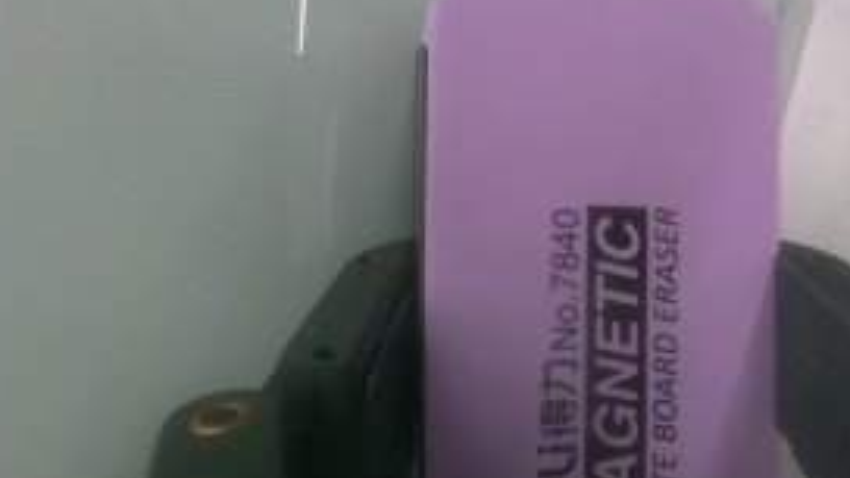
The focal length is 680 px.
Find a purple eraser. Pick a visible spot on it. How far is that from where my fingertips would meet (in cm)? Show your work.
Where the fingertips would meet: pixel (583, 295), depth: about 11.4 cm
Purple eraser: pixel (601, 148), depth: about 8.1 cm
Ahead = object depth - fingertip depth = 8.1 - 11.4 = -3.3 cm
Right of the fingertips: about 0.0 cm
Down from the fingertips: about -2.0 cm
Total distance = sqrt(ahead^2 + right^2 + down^2) = sqrt((-3.3)^2 + 0.0^2 + (-2.0)^2) = 3.9 cm
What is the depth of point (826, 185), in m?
0.175
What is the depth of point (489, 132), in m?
0.079
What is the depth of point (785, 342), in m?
0.083
